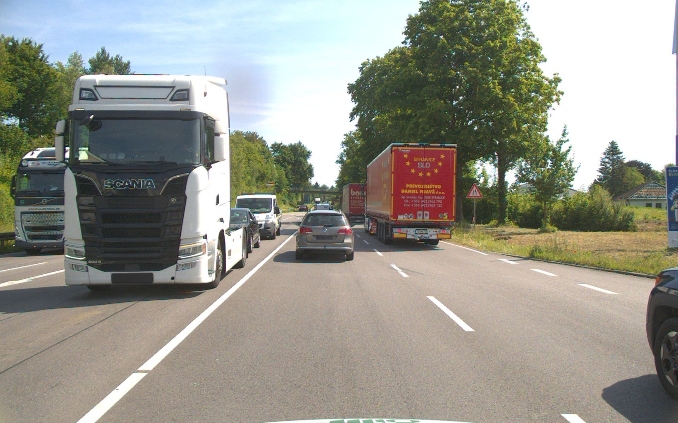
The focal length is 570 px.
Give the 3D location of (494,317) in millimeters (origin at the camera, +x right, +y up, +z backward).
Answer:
(2201, -1529, -8369)

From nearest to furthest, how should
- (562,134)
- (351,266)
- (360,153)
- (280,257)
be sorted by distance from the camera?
(351,266) → (280,257) → (562,134) → (360,153)

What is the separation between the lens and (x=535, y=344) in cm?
677

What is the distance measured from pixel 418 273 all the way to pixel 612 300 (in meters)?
4.85

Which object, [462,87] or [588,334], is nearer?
[588,334]

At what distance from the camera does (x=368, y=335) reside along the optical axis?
6982mm

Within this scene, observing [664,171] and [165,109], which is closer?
[165,109]

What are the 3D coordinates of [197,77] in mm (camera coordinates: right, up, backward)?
(-2599, 2193, -10053)

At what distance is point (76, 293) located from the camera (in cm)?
1050

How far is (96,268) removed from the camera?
9496 millimetres

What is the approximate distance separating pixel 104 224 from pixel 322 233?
7.45 meters

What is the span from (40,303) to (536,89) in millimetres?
34186

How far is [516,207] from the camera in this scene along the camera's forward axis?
5230cm

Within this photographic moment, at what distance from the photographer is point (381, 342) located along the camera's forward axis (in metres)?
6.62

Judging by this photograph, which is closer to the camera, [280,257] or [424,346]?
[424,346]

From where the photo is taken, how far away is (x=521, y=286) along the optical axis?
39.0 feet

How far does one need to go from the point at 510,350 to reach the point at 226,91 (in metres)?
7.99

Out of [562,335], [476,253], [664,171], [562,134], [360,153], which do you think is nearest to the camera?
[562,335]

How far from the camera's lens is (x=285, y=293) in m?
10.3

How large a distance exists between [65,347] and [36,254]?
1852 centimetres

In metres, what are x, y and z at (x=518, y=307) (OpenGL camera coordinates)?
(2.81, -1.53, -9.20)

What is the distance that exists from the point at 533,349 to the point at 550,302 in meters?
3.86

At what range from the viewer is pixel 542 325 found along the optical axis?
25.5ft
